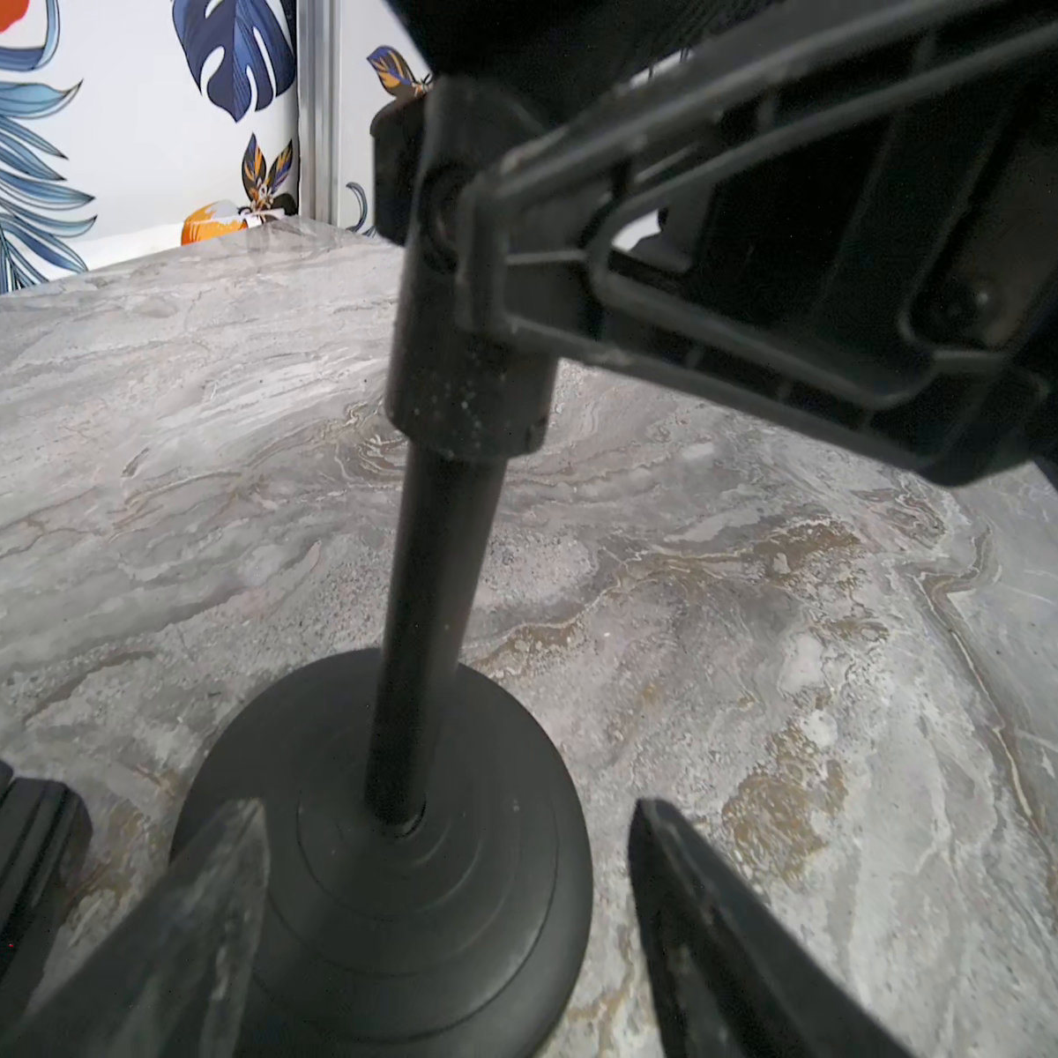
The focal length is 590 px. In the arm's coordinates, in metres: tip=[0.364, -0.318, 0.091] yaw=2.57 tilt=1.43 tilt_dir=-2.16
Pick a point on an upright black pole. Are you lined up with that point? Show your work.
Upright black pole: at (437, 584)
Going straight down, the gripper lands at: (416, 999)
Error right in the picture ≈ -0.006 m (measured in the arm's xy plane; from this camera angle, the point appears right of the landing spot)
Error up in the picture ≈ 0.025 m
Picture right, in the arm's axes = (cos(yaw), sin(yaw)) = (cos(2.57), sin(2.57)) = (-0.841, 0.541)
Picture up, in the arm's axes = (-sin(yaw), cos(yaw)) = (-0.541, -0.841)
Move = error right * picture right + error up * picture up = -0.006 * (-0.841, 0.541) + 0.025 * (-0.541, -0.841) = (-0.008, -0.024) m
New position = tip + move = (0.364, -0.318) + (-0.008, -0.024) = (0.356, -0.342) m
Length of the move = sqrt((-0.008)^2 + (-0.024)^2) = 0.025 m
Lined up (within 0.02 m)? 0.025 >= 0.02, so no
